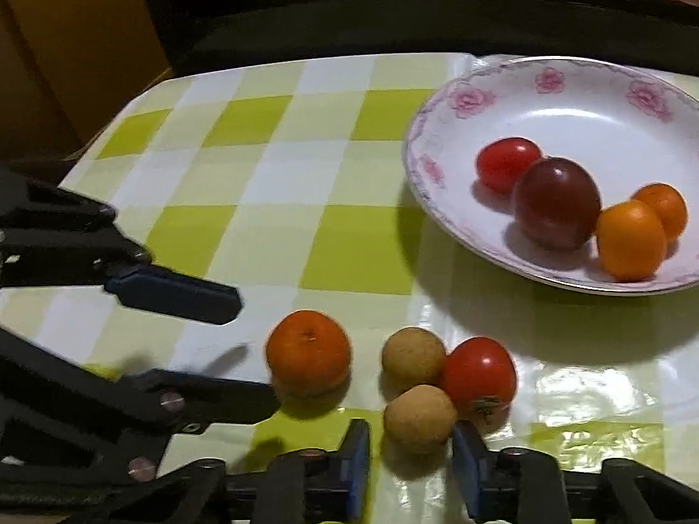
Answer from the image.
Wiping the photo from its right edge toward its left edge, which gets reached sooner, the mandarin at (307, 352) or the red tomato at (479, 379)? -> the red tomato
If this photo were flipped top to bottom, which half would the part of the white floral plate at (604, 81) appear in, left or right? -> right
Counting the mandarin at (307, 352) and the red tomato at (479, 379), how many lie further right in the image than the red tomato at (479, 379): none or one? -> none
